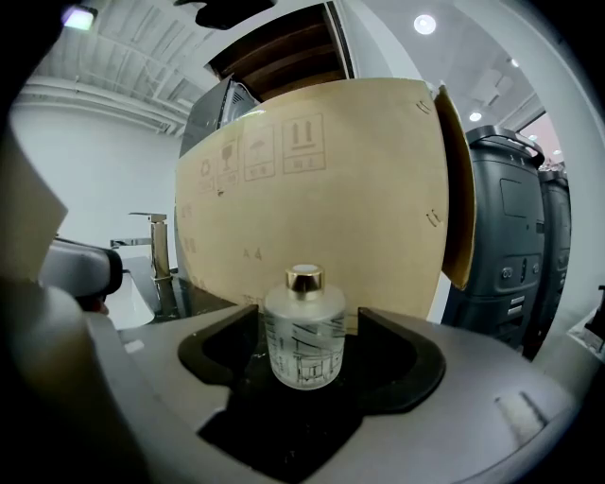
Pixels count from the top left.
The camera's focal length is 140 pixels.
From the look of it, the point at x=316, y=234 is 157 millimetres from the camera.
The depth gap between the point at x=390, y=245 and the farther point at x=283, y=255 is 43 millimetres.
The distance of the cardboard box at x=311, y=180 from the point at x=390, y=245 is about 108 millimetres.
